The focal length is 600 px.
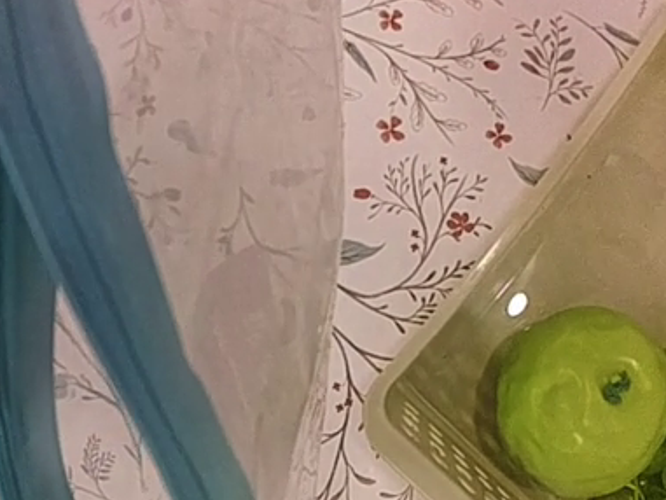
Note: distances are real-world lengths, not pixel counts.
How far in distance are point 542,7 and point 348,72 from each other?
0.115 metres

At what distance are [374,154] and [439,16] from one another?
86mm

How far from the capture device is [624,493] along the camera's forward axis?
0.781 ft

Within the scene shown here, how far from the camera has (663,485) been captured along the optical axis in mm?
237

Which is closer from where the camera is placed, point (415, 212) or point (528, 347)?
point (528, 347)

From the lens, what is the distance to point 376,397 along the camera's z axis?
0.198 meters

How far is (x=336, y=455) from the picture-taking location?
278 mm

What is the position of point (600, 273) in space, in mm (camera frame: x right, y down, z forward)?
(132, 10, 275)

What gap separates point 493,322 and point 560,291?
0.037 metres

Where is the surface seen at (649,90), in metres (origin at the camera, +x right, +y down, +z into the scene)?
(0.171, -0.086, 0.284)

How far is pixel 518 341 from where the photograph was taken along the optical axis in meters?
0.238

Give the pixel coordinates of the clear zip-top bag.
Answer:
(229, 161)

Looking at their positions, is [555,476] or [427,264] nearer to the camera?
[555,476]

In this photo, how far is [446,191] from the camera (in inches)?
11.36

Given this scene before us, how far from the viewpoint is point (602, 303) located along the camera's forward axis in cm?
27.3

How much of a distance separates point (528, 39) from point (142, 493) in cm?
31.4

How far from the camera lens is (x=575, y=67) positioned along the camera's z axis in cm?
29.0
